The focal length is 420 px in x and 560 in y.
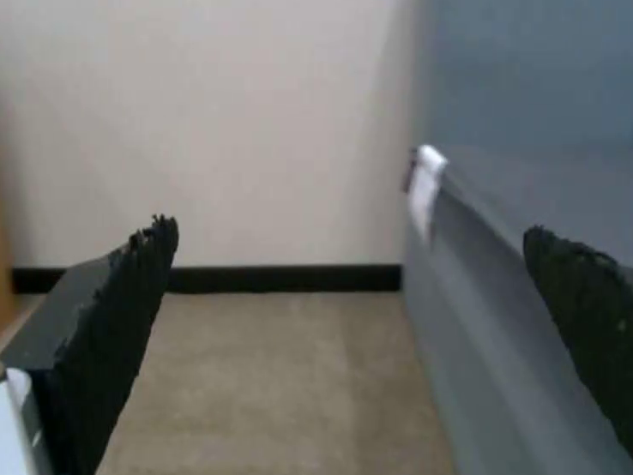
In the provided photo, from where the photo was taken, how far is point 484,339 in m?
0.40

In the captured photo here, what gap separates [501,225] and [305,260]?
0.61 m

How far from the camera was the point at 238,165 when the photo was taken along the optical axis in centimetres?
88.6

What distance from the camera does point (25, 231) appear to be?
906mm

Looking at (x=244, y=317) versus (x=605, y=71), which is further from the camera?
(x=244, y=317)

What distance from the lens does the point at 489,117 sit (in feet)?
2.27

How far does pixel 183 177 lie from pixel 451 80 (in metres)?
0.55

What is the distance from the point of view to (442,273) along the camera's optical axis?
1.733 feet

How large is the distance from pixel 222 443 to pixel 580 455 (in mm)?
471

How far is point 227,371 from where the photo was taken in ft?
2.38

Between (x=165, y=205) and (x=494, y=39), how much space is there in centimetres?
68.3

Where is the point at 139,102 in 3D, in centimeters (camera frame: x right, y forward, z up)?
(-36.5, 85.3, 20.8)

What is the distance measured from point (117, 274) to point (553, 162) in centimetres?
55.7

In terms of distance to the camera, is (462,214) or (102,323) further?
(462,214)

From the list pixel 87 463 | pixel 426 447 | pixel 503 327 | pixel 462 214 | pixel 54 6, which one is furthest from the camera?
pixel 54 6

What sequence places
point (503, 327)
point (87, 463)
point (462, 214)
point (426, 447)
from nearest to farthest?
point (87, 463)
point (503, 327)
point (462, 214)
point (426, 447)

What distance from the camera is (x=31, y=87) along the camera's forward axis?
33.17 inches

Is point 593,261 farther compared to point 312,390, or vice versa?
point 312,390

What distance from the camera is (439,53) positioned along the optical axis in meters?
0.69

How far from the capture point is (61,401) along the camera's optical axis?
0.08m

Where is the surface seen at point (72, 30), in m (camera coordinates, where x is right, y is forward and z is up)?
(-0.486, 0.822, 0.310)

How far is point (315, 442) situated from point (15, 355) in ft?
1.85

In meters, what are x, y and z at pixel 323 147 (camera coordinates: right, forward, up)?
(0.015, 0.880, 0.143)
